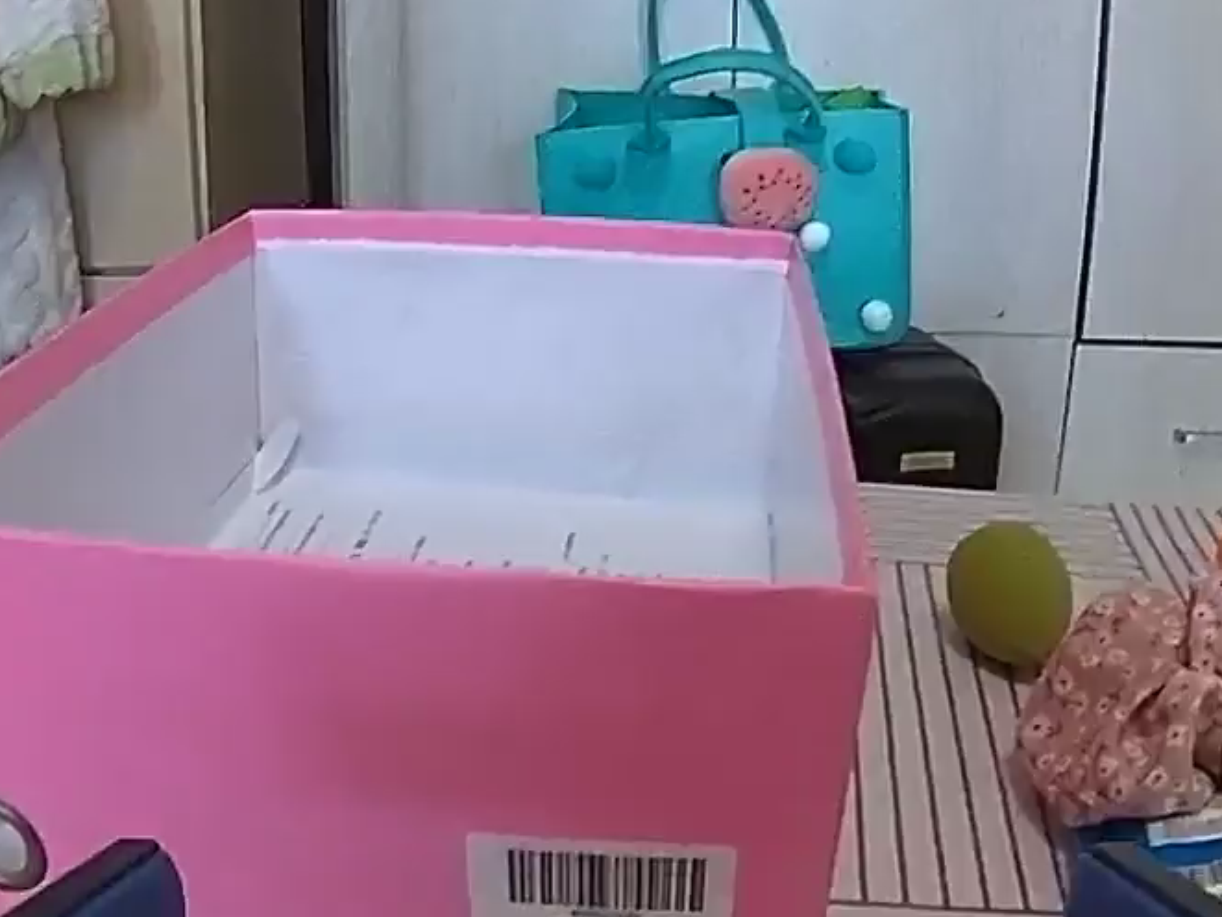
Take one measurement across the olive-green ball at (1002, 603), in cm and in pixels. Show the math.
Actual span ≈ 4.2 cm
Edges: (978, 653), (1039, 530)
Span in the image = sqrt((1039 - 978)^2 + (653 - 530)^2) = 137 px
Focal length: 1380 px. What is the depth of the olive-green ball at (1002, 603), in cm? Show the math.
Depth = focal length * actual span / span in the image = 1380 * 4.2 / 137 = 42.3 cm
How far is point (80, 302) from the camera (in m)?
1.278
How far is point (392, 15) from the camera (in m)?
1.110
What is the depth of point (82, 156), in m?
1.244
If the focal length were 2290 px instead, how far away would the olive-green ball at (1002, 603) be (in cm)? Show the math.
Depth = focal length * actual span / span in the image = 2290 * 4.2 / 137 = 70.2 cm
